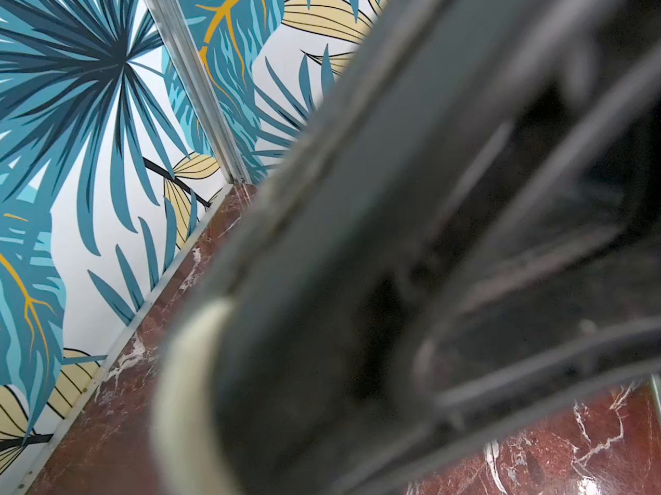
From the lens, the spot at [94, 370] is about 55 centimetres away.
The distance between the lens and the spot at [315, 53] is 57 centimetres.
The spot at [165, 47] has a depth from the camera of 62 centimetres.
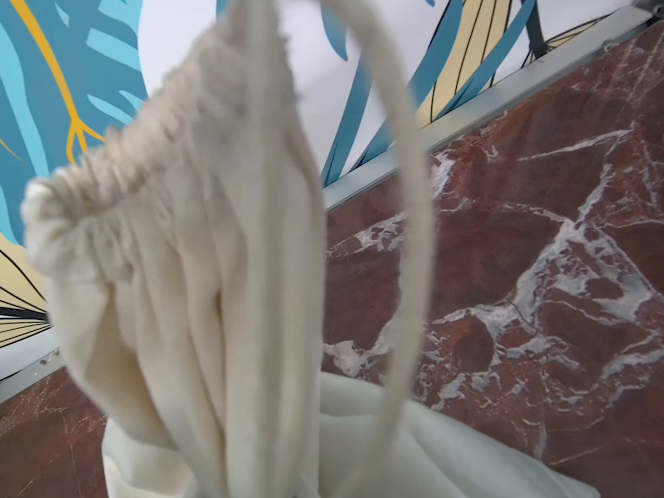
From the lens, the spot at [398, 301] is about 24 centimetres away.
The distance between the lens and the spot at [517, 384] is 21 centimetres.
The spot at [521, 119] has a depth from the camera of 30 centimetres.
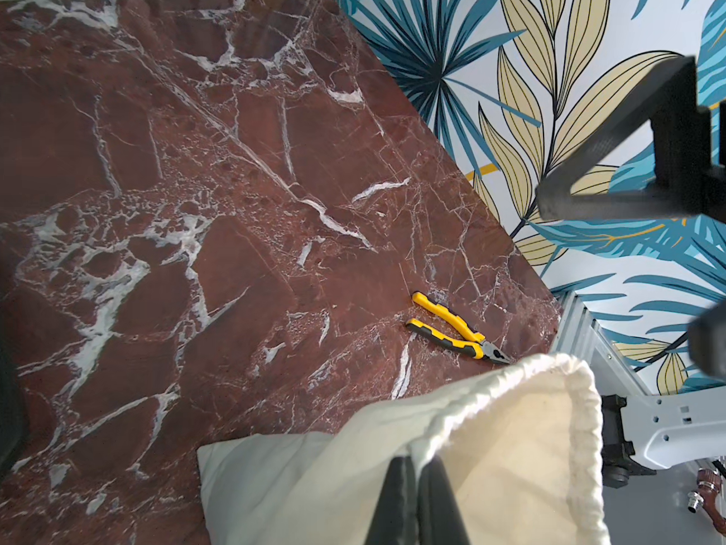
From the lens, the spot at [145, 148] is about 41 centimetres away.
The distance between the lens and the spot at [572, 214] is 16 centimetres.
The spot at [148, 371] has a depth from the camera of 34 centimetres.
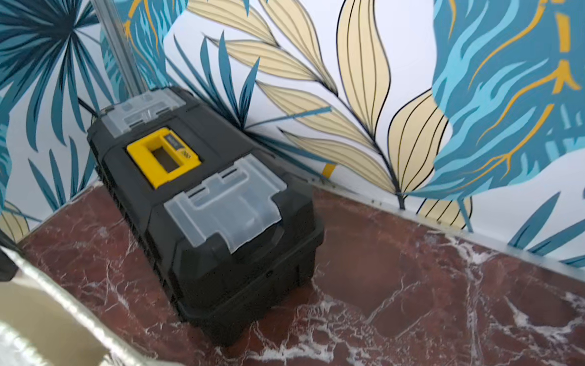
From the lens, the spot at [136, 19] is about 71 centimetres away.
The distance between the lens and the spot at [71, 222] is 63 centimetres.
The spot at [294, 361] has a depth from the camera of 43 centimetres.
